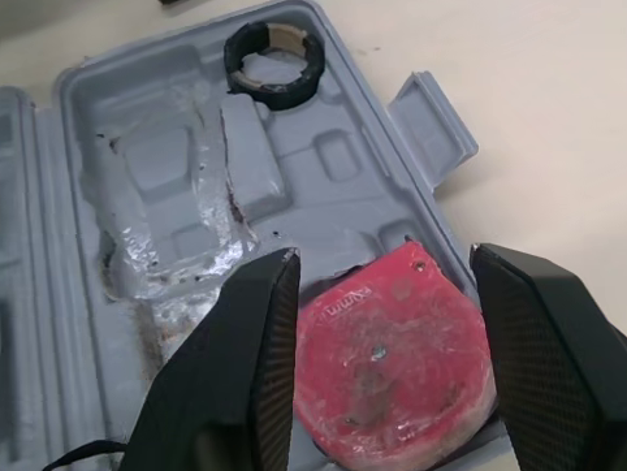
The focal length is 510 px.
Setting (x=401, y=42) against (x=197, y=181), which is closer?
(x=197, y=181)

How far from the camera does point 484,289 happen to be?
10.6cm

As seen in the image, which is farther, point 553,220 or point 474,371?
point 553,220

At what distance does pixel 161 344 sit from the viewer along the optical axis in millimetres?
172

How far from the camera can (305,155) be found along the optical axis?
0.202m

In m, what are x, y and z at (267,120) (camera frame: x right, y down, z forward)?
(-0.019, -0.048, 0.211)

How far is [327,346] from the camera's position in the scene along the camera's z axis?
15.5 centimetres

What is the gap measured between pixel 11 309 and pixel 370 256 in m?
0.124

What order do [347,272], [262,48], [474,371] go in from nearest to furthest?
[474,371] < [347,272] < [262,48]

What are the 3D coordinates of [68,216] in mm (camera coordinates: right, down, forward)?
(-92, -7, 194)

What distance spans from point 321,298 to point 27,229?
0.367 ft

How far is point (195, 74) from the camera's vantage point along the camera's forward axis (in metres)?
0.236

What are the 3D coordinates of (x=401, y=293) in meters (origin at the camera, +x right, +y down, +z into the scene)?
(0.028, 0.018, 0.159)

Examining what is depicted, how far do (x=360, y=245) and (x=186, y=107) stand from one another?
108mm

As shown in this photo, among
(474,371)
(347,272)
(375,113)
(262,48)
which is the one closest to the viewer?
(474,371)

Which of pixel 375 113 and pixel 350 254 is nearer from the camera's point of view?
pixel 350 254

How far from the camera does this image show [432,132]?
0.179 metres

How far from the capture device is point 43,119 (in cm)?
21.6

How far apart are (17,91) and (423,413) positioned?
205 millimetres

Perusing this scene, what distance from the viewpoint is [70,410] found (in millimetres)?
159

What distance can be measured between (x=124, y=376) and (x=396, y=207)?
0.350 ft

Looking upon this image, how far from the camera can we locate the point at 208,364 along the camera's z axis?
0.066 m

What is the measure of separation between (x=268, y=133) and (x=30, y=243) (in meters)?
0.097
